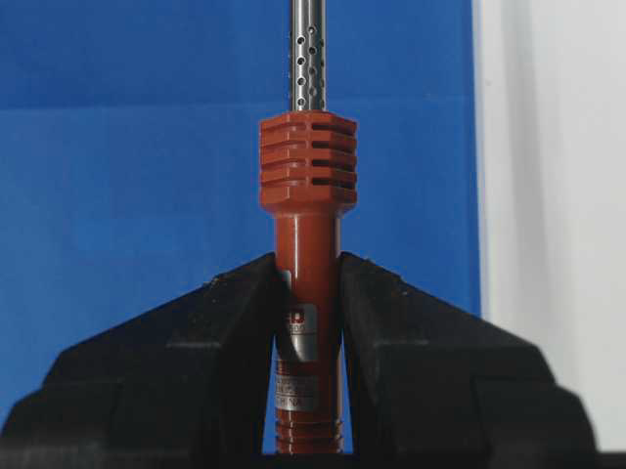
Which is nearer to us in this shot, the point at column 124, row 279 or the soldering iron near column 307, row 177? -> the soldering iron near column 307, row 177
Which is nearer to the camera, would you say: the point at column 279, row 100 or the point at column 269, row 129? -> the point at column 269, row 129
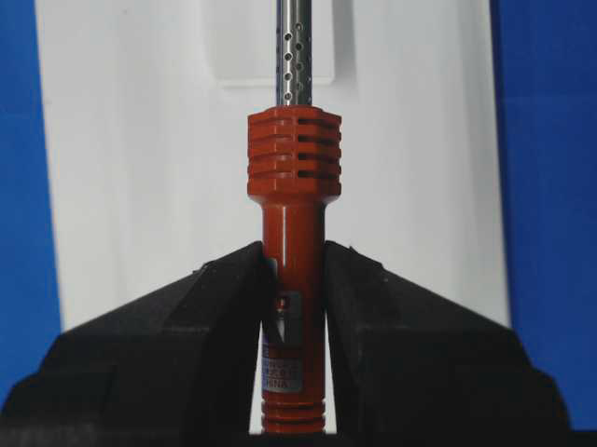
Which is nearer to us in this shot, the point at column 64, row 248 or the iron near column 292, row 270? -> the iron near column 292, row 270
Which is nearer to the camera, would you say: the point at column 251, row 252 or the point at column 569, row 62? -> the point at column 251, row 252
